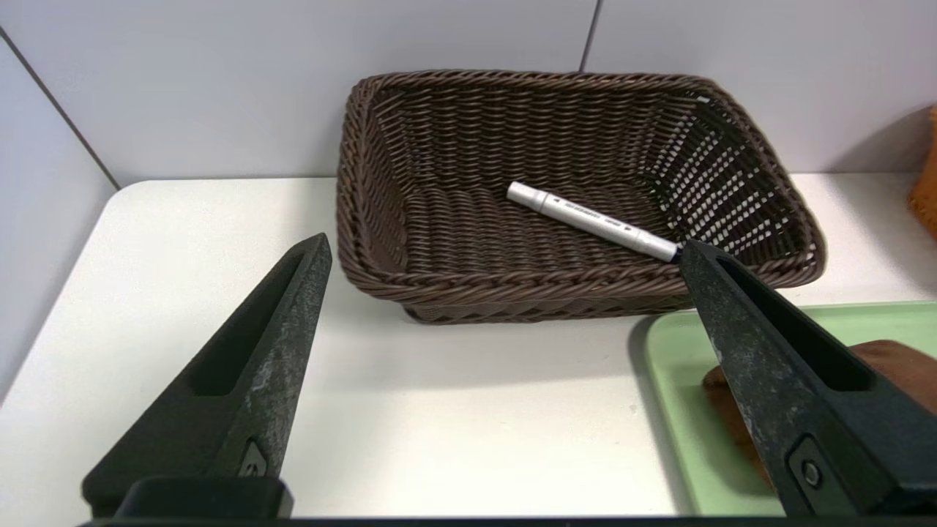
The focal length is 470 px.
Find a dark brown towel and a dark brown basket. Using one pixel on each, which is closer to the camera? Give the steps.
Dark brown towel: at (905, 367), depth: about 27.4 cm
Dark brown basket: at (642, 145), depth: about 41.0 cm
Depths: 27.4 < 41.0
Closer: dark brown towel
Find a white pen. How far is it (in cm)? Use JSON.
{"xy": [544, 202], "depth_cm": 39.2}
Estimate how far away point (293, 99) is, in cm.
36.9
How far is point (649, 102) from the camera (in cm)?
38.1
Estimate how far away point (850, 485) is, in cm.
6.6
